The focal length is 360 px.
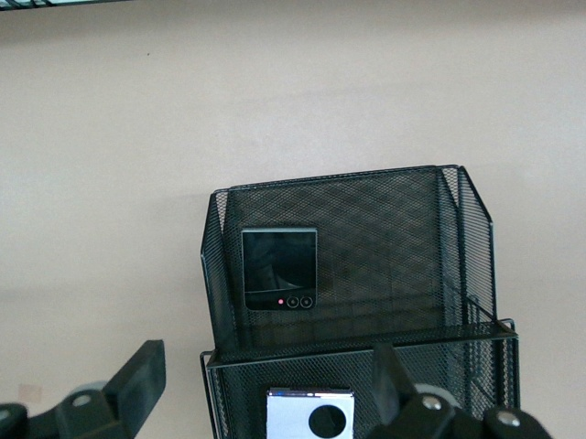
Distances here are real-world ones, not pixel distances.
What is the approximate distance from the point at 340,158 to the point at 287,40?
0.473ft

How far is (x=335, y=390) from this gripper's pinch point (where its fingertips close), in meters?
0.168

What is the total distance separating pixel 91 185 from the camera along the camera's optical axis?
0.418 metres

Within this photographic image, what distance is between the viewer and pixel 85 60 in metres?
0.401

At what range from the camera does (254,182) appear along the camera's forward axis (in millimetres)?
415

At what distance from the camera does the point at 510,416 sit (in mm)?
95

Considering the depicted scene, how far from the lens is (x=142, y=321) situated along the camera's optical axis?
1.440ft

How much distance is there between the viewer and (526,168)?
40.9 cm

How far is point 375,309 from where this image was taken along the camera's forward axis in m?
0.431

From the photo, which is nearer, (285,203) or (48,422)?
(48,422)

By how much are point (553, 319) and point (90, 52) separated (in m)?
0.635

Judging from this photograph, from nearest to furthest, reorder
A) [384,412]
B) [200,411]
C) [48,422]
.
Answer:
[48,422]
[384,412]
[200,411]

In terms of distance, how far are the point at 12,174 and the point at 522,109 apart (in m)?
0.600

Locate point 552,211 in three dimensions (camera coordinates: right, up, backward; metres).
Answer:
(0.304, 0.011, -0.415)

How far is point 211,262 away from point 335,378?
15.1 centimetres

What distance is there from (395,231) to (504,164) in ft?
0.488

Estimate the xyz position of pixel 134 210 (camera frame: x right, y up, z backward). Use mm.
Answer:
(-192, 12, -421)

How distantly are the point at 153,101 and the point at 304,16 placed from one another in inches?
7.70

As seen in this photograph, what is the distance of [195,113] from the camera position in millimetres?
406

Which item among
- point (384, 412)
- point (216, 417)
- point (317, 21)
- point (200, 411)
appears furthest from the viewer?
point (200, 411)

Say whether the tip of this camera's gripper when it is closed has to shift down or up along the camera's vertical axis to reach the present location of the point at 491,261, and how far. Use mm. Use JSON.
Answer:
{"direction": "up", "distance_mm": 26}

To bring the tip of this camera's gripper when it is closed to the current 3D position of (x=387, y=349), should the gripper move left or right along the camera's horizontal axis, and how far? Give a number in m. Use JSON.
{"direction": "right", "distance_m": 0.047}

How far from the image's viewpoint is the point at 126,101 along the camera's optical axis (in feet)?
1.330

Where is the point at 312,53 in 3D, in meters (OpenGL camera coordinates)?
(0.019, 0.188, -0.396)

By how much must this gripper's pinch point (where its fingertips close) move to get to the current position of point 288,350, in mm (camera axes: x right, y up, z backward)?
(6, -46, -124)

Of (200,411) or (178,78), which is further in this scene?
(200,411)

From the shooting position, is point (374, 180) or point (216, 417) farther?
point (374, 180)
